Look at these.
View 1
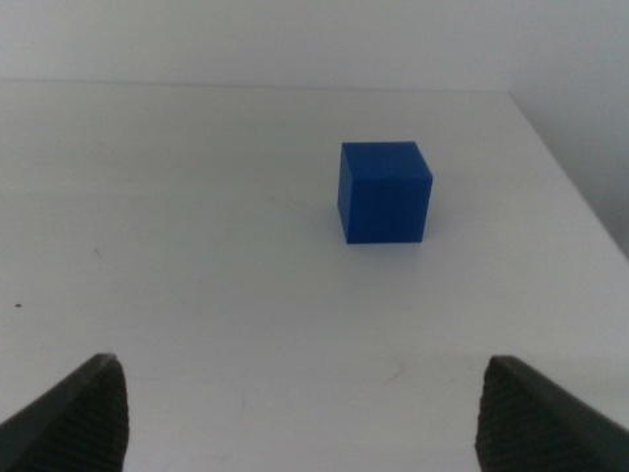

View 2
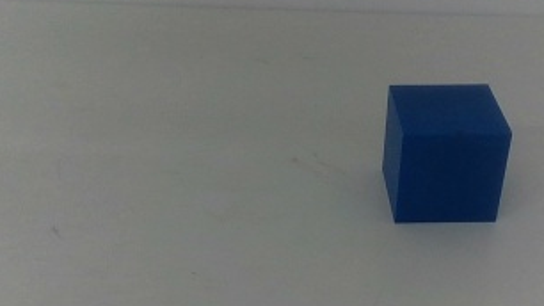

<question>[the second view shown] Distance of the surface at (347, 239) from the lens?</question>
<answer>385 mm</answer>
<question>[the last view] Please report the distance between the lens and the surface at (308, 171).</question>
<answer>437 mm</answer>
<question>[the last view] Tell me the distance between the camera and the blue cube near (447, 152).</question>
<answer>375 mm</answer>
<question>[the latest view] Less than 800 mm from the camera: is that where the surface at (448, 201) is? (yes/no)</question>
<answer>yes</answer>
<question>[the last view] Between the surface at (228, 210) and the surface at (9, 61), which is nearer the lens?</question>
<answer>the surface at (228, 210)</answer>
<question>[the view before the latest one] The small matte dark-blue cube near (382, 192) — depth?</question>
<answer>380 mm</answer>
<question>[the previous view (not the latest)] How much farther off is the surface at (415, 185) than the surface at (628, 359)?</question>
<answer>50 mm</answer>
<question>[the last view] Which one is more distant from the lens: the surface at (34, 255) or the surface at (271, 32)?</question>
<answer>the surface at (271, 32)</answer>
